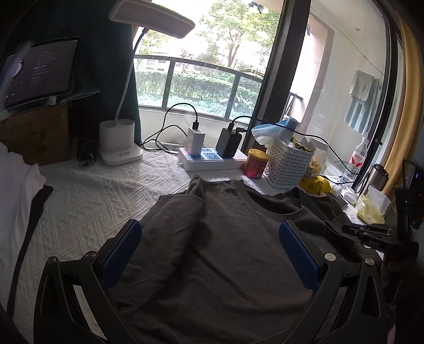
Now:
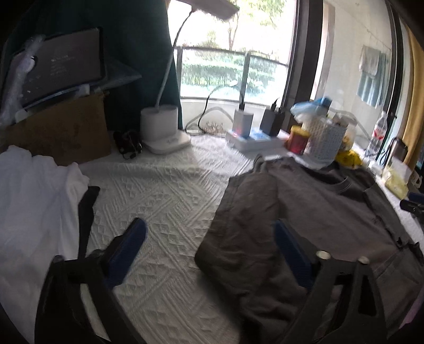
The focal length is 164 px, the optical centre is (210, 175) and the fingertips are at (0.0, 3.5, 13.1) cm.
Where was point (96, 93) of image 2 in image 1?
[61, 103]
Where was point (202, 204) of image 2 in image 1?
[125, 217]
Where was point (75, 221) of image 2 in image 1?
[27, 213]
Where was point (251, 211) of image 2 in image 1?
[159, 232]
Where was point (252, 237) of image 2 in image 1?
[151, 257]
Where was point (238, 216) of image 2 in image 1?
[146, 234]
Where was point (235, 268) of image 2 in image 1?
[126, 281]
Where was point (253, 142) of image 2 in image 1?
[201, 162]
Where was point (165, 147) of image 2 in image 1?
[115, 159]
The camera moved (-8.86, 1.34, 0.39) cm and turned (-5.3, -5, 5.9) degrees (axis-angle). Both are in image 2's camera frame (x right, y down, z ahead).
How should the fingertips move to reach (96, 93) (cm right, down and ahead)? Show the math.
In image 1: (61, 103)
Lens distortion: too large to triangulate
Depth by eye ≈ 19.4 cm
Right of the camera ≈ -18.8 cm
Down from the camera ≈ -13.5 cm
Offset = (right, down, depth) - fingertips = (-18.8, -13.5, 19.4) - (0.0, 3.5, 13.1) = (-18.8, -17.0, 6.3) cm
Would closing now pinch that exact spot? no
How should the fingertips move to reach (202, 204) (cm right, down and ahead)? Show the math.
In image 1: (125, 217)
Lens distortion: too large to triangulate
Depth by eye ≈ 22.0 cm
Right of the camera ≈ -1.2 cm
Down from the camera ≈ 4.0 cm
Offset = (right, down, depth) - fingertips = (-1.2, 4.0, 22.0) - (0.0, 3.5, 13.1) = (-1.2, 0.5, 8.9) cm
Would closing now pinch that exact spot? no
